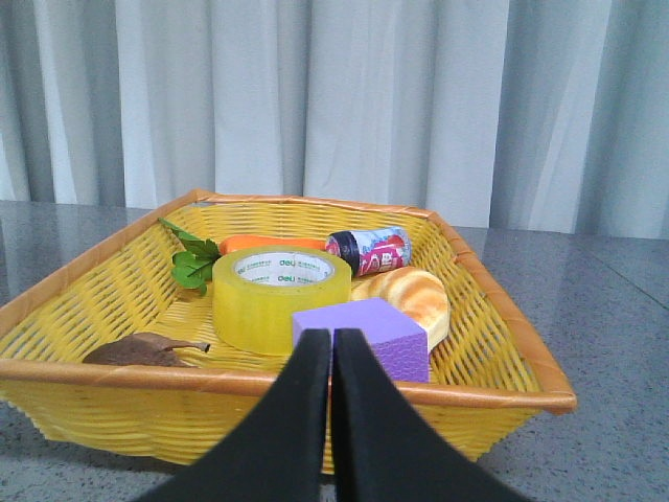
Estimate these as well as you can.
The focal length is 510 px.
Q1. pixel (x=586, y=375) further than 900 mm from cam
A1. no

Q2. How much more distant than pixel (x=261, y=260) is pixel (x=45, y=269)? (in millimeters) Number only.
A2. 80

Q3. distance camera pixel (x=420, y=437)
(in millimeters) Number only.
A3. 72

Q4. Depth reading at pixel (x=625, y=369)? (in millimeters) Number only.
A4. 391

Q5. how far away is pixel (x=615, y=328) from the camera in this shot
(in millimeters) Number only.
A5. 458

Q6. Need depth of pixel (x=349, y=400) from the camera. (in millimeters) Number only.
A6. 83

